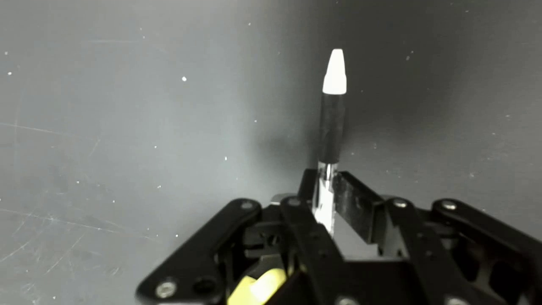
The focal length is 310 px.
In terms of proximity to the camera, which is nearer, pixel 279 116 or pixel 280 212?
pixel 280 212

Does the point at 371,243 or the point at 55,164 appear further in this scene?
the point at 55,164

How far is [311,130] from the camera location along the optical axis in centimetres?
20.9

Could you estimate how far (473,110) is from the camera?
20.0 cm

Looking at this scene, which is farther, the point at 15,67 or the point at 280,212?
the point at 15,67

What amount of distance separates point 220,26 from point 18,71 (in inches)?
5.58

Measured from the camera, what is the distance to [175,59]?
20.3 centimetres

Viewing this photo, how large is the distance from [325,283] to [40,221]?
250mm

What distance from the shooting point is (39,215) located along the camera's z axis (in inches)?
9.29

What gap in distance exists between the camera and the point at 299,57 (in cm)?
19.8

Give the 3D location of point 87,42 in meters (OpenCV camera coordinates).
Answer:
(-0.122, -0.073, 0.204)

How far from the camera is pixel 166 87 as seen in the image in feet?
0.681

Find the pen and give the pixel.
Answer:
(332, 131)

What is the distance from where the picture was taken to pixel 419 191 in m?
0.215

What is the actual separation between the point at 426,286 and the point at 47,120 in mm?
248

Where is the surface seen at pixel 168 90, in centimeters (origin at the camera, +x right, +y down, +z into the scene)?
(-7.0, -4.3, 20.8)

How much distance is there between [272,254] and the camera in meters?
0.122

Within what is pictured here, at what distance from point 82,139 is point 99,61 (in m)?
0.057
